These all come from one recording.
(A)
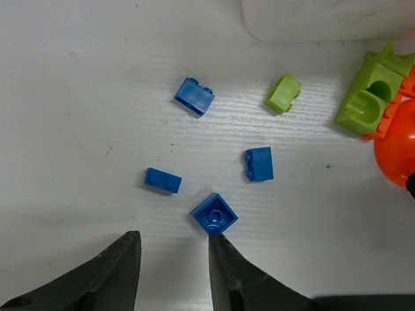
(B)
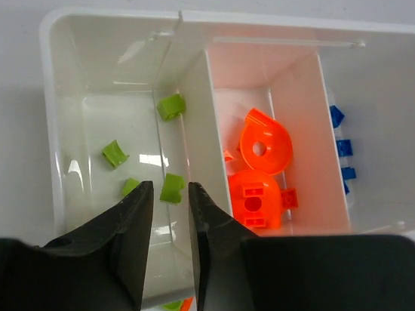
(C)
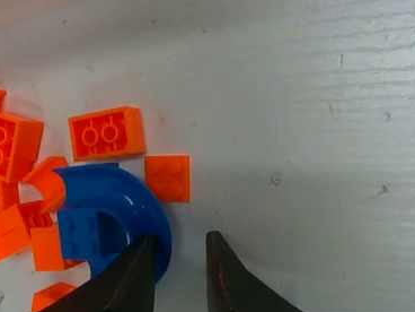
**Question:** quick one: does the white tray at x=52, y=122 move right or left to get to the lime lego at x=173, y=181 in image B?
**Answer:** right

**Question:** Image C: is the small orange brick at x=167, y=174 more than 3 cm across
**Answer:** nope

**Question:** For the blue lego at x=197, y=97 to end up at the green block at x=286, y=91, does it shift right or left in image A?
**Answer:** right

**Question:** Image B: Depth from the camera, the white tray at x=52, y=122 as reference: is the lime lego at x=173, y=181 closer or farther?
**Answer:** farther

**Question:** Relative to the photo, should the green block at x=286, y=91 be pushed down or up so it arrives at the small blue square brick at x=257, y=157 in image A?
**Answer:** down

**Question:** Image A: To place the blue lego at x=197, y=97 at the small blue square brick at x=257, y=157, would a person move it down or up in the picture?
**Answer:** down

